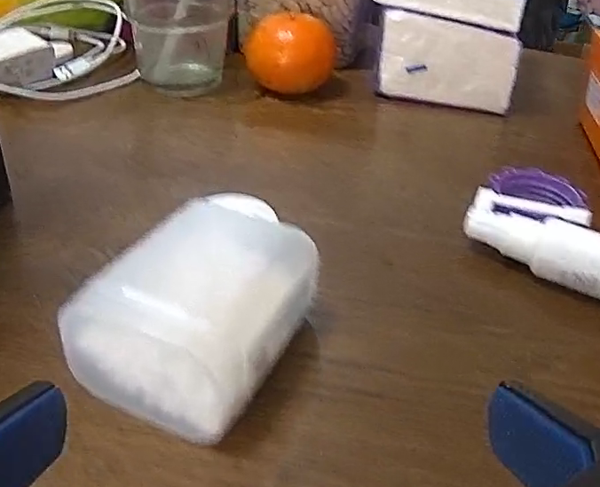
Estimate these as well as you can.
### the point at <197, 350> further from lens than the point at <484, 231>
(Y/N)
N

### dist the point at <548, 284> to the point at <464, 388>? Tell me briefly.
About 87 millimeters.

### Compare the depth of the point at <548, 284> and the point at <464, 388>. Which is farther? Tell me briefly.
It's the point at <548, 284>.

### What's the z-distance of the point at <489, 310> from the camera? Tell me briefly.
It's 285 millimeters away.

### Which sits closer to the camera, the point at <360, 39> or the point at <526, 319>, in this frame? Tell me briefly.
Pretty sure it's the point at <526, 319>.

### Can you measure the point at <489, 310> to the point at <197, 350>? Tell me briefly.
Close to 138 millimeters.

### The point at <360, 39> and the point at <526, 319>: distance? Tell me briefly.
About 310 millimeters, straight-line.

